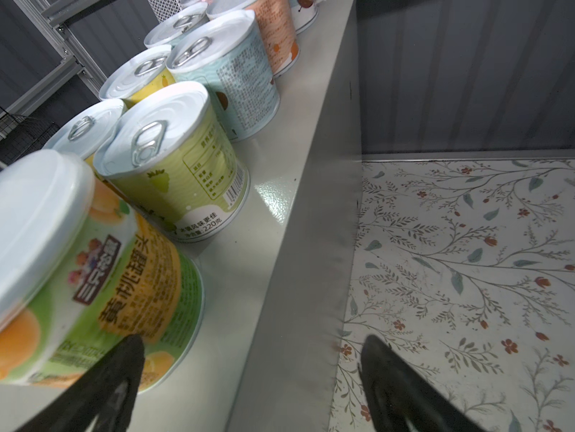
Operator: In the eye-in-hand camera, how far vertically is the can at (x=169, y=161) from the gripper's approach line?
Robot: up 5.5 centimetres
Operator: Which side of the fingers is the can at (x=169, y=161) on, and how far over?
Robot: left 3.8 centimetres
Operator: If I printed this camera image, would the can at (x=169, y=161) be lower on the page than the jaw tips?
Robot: no
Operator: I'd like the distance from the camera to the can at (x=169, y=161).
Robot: 11.6 centimetres
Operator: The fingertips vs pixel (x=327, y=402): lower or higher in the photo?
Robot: higher
